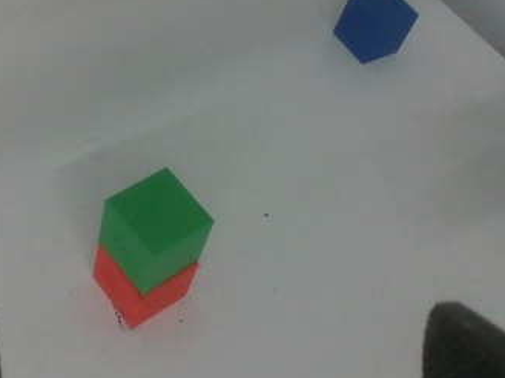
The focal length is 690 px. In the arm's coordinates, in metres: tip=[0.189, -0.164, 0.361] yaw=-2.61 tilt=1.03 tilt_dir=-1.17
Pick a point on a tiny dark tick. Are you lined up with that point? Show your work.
Tiny dark tick: at (118, 320)
Spot straight below the gripper: below the picture
Error right in the picture ≈ 0.013 m
Error up in the picture ≈ 0.171 m
Picture right, in the arm's axes = (cos(yaw), sin(yaw)) = (cos(-2.61), sin(-2.61)) = (-0.862, -0.507)
Picture up, in the arm's axes = (-sin(yaw), cos(yaw)) = (0.507, -0.862)
Move = error right · picture right + error up · picture up = 0.013 · (-0.862, -0.507) + 0.171 · (0.507, -0.862) = (0.075, -0.154) m
Goal = tip + move = (0.189, -0.164) + (0.075, -0.154) = (0.264, -0.318) m
Distance to move = √(0.075² + (-0.154)²) = 0.171 m
Lined up (within 0.02 m)? 0.171 ≥ 0.02, so no
